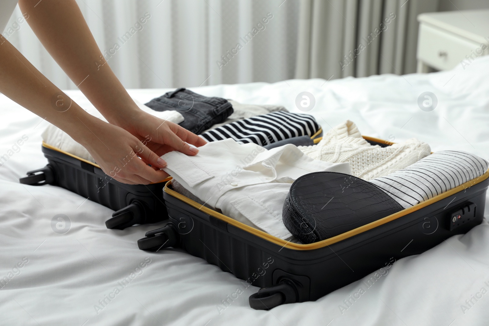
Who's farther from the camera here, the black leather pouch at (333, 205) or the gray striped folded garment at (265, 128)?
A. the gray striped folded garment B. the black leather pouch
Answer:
A
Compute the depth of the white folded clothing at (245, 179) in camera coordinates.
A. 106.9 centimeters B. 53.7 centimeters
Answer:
A
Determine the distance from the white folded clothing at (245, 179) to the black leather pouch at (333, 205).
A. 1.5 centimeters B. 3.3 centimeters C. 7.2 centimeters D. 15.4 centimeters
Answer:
D
